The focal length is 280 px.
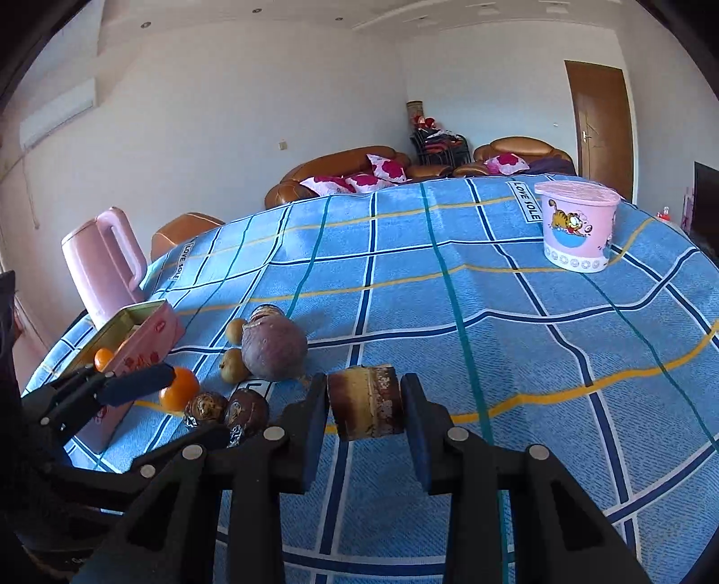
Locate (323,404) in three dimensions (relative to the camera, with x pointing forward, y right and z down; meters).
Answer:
(0.104, -0.015, 0.038)

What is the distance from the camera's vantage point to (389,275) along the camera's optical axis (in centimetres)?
28.3

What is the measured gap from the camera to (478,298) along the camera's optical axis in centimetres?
21.3

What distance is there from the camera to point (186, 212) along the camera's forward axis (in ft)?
6.284

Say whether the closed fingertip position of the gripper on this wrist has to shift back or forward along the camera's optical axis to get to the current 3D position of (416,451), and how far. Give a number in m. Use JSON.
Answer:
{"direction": "back", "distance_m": 0.048}

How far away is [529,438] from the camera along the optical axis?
109mm

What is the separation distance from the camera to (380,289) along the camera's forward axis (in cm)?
26.9

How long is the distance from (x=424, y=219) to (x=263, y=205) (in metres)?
2.507

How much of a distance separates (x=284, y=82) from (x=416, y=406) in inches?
130.37

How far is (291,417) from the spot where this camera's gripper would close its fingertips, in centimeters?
5.0

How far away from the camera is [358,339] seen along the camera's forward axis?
21.3cm

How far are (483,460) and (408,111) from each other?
15.829 feet

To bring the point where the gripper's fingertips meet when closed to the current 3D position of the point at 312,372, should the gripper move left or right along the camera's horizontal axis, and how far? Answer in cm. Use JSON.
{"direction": "left", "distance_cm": 3.8}

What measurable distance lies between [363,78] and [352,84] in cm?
25.8

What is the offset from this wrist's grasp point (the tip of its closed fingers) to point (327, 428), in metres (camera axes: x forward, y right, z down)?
(0.024, -0.022, 0.034)

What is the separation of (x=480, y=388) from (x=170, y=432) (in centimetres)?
22.4

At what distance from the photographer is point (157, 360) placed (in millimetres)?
242

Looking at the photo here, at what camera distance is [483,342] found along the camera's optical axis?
0.174 metres

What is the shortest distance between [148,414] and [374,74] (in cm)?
441.7

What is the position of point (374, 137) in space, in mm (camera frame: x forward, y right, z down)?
(3213, 161, -2329)

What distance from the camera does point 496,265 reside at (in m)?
0.256

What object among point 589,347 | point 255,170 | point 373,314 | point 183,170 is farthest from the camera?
point 255,170

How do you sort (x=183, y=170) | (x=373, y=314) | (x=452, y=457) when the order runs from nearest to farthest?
(x=452, y=457) → (x=373, y=314) → (x=183, y=170)

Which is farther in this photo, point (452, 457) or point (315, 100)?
point (315, 100)

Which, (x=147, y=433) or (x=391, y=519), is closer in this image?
(x=391, y=519)

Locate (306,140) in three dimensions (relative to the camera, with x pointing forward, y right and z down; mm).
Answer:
(2575, -613, -1847)

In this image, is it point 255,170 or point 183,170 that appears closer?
point 183,170
